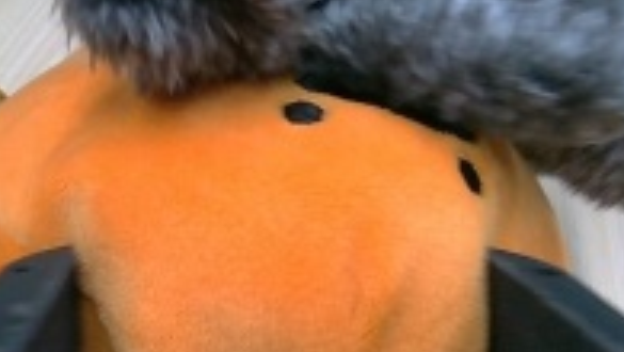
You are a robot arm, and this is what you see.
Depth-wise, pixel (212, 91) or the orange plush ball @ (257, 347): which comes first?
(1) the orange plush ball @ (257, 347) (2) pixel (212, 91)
(1) the orange plush ball @ (257, 347)

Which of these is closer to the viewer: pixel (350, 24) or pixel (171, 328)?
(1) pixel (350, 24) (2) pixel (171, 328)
(2) pixel (171, 328)

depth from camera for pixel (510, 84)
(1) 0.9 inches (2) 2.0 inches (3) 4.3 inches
(3) 4.3 inches

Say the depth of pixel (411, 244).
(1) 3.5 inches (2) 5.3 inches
(1) 3.5 inches

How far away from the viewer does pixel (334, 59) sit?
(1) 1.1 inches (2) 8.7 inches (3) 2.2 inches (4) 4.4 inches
(4) 4.4 inches

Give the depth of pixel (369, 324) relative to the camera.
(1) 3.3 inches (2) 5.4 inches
(1) 3.3 inches

